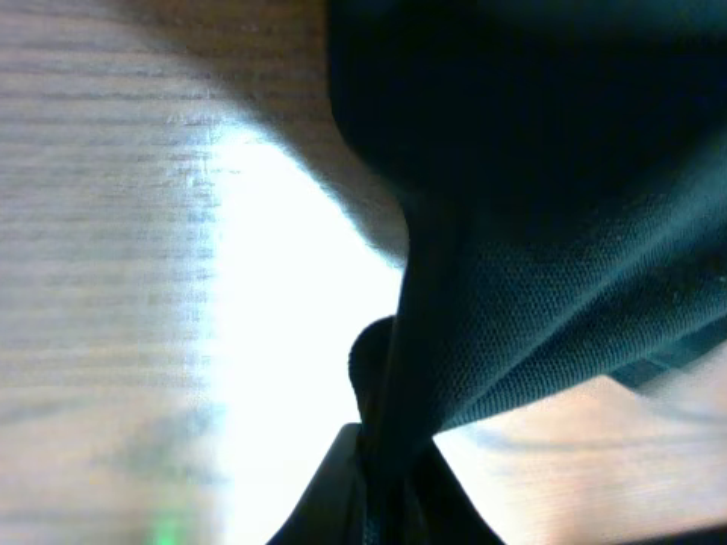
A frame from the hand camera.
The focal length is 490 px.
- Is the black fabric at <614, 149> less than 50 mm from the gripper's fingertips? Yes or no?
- no
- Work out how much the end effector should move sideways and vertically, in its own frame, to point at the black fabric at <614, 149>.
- right 52 mm; up 49 mm
